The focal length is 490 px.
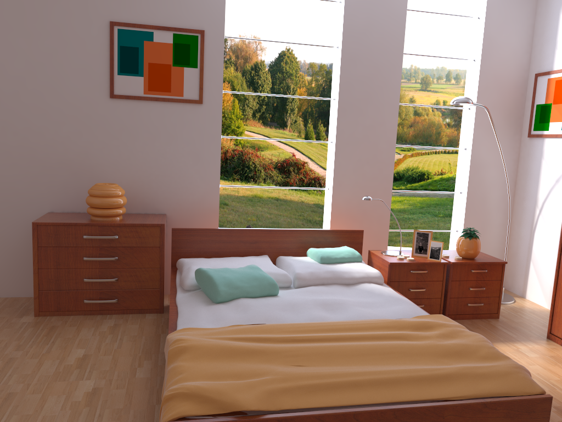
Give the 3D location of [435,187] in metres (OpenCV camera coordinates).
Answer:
(1.89, -0.29, 5.94)

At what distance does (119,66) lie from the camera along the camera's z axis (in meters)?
3.40

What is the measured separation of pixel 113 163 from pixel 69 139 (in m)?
0.33

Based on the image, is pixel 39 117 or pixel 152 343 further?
pixel 39 117

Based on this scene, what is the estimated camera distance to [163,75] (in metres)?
3.47

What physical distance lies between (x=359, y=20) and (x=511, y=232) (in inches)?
88.0

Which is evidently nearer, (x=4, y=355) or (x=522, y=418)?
(x=522, y=418)

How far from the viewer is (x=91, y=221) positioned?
10.5ft

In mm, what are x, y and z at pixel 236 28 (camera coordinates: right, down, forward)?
(-502, -2074, 5533)

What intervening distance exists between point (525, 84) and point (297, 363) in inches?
132

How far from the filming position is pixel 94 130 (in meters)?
3.44

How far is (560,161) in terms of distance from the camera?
372 centimetres

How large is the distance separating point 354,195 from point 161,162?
1.53m

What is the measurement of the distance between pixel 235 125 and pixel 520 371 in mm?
4344

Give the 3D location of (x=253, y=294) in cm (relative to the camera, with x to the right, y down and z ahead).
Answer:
(-15, 47, 274)

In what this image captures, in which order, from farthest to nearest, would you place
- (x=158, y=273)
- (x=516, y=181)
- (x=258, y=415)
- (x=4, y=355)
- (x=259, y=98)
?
(x=259, y=98) > (x=516, y=181) > (x=158, y=273) > (x=4, y=355) > (x=258, y=415)

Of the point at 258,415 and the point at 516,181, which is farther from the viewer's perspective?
the point at 516,181

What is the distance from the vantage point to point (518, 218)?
417cm

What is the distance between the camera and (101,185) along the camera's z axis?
3227 millimetres

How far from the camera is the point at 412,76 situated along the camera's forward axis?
579 centimetres

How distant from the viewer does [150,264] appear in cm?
325

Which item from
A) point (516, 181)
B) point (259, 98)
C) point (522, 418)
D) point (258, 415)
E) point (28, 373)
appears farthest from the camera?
point (259, 98)

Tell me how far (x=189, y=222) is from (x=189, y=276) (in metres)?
0.84
